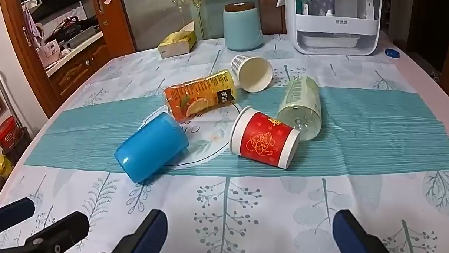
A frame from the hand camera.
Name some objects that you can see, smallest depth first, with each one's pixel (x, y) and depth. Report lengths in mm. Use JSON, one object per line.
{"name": "red paper cup", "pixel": [255, 135], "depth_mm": 275}
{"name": "blue plastic cup", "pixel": [148, 149], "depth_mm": 287}
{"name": "orange beverage can", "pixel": [185, 100], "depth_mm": 367}
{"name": "white paper cup", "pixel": [253, 74], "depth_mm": 431}
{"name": "teal canister", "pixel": [242, 29], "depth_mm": 562}
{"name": "cardboard box", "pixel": [181, 42], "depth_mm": 623}

